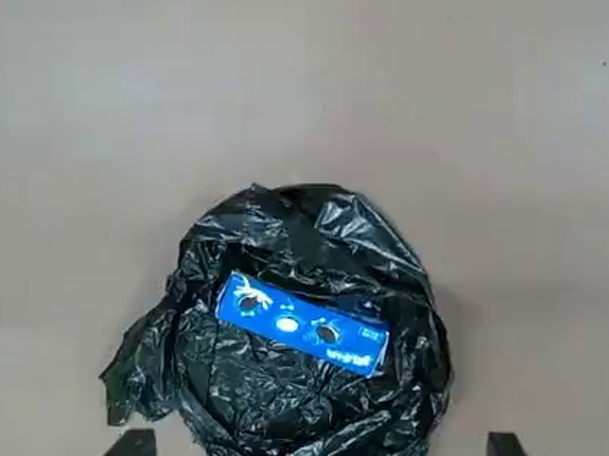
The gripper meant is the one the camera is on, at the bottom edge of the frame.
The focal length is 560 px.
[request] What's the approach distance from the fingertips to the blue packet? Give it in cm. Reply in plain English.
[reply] 41.8 centimetres from the fingertips.
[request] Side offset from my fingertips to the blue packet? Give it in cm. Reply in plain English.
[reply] 5.1 centimetres to the left or so.
